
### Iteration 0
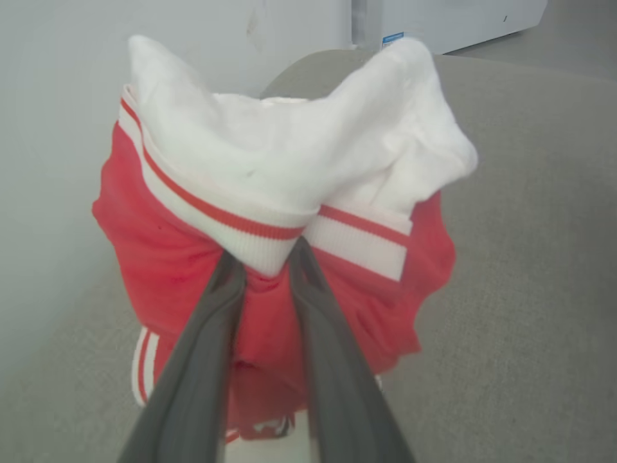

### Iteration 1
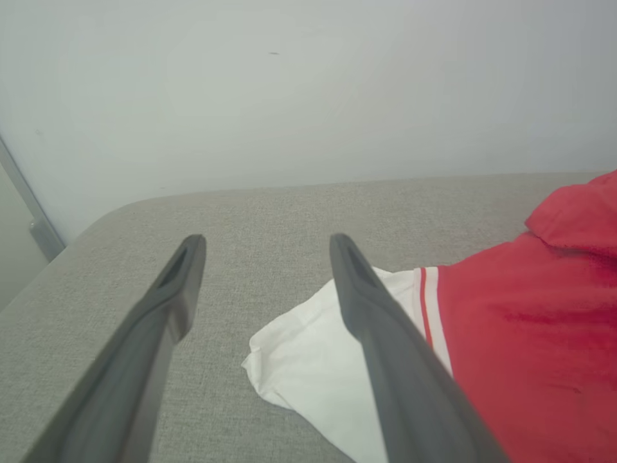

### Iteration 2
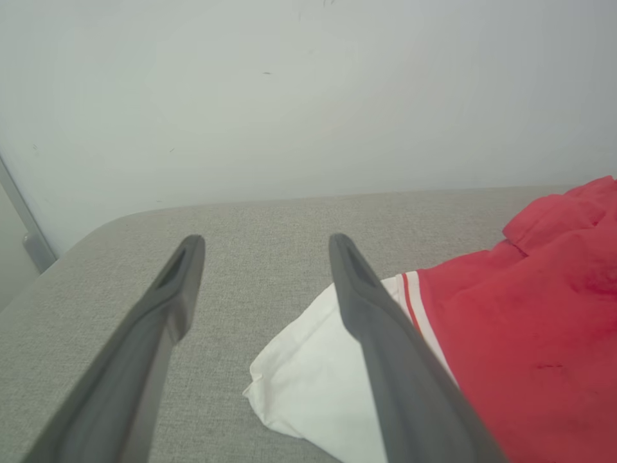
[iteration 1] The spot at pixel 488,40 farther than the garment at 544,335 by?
273 mm
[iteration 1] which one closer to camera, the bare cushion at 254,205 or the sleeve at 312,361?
the sleeve
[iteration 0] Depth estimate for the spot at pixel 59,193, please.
380 mm
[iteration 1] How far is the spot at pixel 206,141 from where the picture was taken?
602 mm
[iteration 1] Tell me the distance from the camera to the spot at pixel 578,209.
282 mm
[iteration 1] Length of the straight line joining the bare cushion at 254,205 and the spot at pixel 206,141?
264 mm
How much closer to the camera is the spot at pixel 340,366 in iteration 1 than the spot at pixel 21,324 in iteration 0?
167 mm
